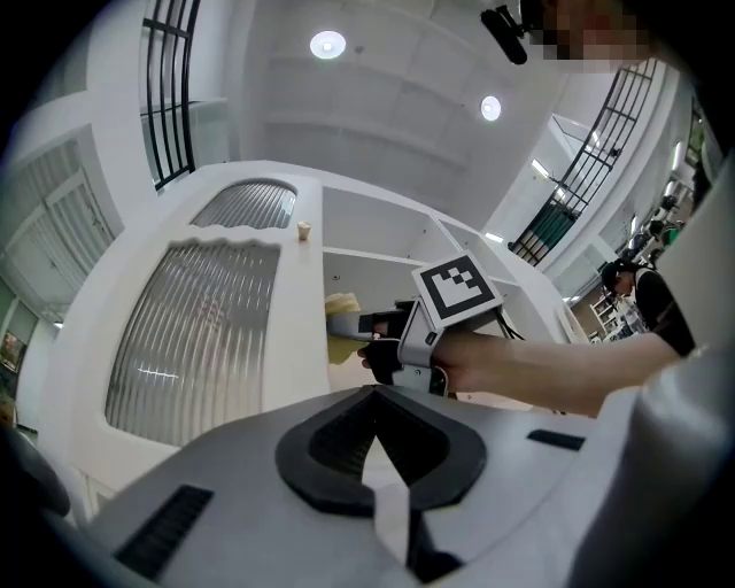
The spot at (410, 324) — depth (inches)?
6 inches.
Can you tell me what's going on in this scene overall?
Seen through a wide fisheye lens, someone is reaching toward a white cabinet with a device bearing a square black-and-white marker at their hand. The cabinet has ribbed translucent panels, and a gripper's dark jaws are in the foreground. Around it is a bright, high-ceilinged room with another person in a dark cap off to the right.
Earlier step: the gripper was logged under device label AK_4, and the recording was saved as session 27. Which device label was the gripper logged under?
The gripper was logged under device label AK_4.
Give me the depth of the spot at (385, 215). (in inches)
22 inches.
the depth at the spot @ (341, 308) (inches)?
9 inches.
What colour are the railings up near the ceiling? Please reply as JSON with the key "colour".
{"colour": "black"}
Camera distance of the spot at (237, 183) (inches)?
12 inches.
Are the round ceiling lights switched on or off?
Switched on
